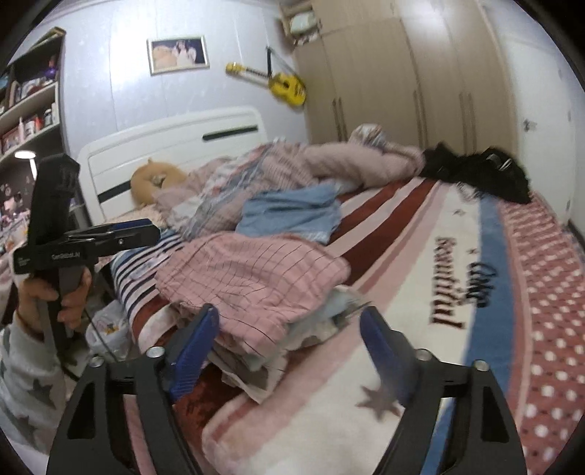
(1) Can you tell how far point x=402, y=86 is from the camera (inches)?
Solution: Estimated at 53.6 inches.
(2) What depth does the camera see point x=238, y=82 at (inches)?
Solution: Maybe 60.4 inches.
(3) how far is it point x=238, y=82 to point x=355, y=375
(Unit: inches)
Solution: About 83.2 inches apart.
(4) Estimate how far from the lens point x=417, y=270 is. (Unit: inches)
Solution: That's 14.4 inches.
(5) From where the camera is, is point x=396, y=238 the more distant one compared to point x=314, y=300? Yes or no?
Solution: yes
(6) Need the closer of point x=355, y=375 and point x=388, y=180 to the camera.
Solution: Closer: point x=355, y=375
